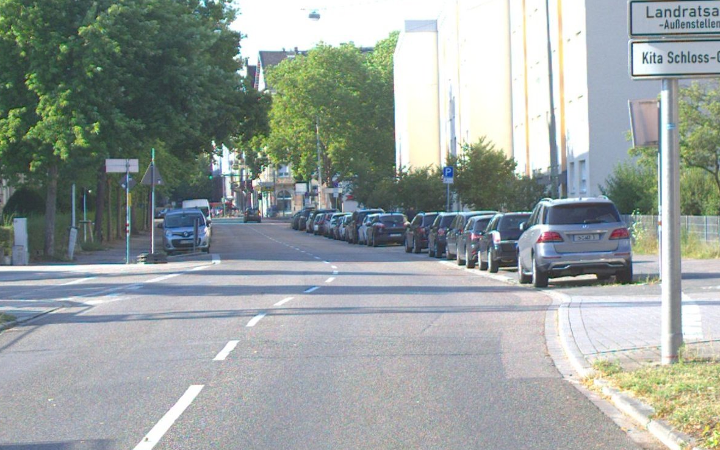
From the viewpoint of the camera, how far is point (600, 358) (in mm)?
19820

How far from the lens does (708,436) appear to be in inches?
529

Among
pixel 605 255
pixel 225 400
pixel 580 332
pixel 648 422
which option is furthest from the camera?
pixel 605 255

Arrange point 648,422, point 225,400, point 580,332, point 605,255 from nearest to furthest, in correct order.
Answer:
point 648,422 → point 225,400 → point 580,332 → point 605,255

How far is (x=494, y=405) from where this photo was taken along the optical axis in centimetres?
1627

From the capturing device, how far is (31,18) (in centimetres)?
6809

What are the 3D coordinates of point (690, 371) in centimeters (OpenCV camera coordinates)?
(278, 123, 1754)

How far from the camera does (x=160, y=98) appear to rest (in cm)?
7022

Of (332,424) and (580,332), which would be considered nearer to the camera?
(332,424)

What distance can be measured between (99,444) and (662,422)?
4.06 meters

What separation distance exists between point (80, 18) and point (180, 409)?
5418 centimetres

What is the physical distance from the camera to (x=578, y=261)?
40.6 m

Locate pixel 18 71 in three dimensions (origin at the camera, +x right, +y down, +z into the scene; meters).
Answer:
(-11.14, -4.96, 68.20)

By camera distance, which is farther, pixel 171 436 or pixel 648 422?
pixel 648 422

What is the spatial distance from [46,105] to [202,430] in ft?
181

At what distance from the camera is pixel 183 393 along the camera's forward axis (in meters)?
17.4

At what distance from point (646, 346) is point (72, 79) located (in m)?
49.4

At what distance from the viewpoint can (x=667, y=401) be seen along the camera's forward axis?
1590 centimetres

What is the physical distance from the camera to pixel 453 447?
13.7 meters

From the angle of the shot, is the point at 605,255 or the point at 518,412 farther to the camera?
the point at 605,255

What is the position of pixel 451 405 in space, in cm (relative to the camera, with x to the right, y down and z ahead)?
(72, 140, 1632)

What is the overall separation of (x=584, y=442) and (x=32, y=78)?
5598 centimetres

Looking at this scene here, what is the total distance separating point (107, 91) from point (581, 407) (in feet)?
173
